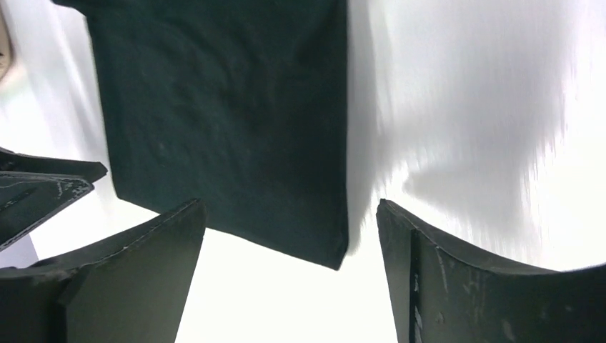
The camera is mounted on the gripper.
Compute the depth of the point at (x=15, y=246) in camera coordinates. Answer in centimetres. Its depth is about 63.4 cm.
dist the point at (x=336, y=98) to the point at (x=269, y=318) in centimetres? Best guess: 18.6 cm.
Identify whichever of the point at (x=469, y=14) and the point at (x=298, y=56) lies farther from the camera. Probably the point at (x=298, y=56).
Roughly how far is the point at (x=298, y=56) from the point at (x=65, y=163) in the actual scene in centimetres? ~29.2 cm
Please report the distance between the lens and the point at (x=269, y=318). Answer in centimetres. Its depth is about 25.0 cm.
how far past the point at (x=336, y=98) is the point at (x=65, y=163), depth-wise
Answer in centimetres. About 15.1 cm.
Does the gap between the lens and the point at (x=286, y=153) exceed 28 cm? No
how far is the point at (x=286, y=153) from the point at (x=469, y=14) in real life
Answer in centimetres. Around 11.6 cm.
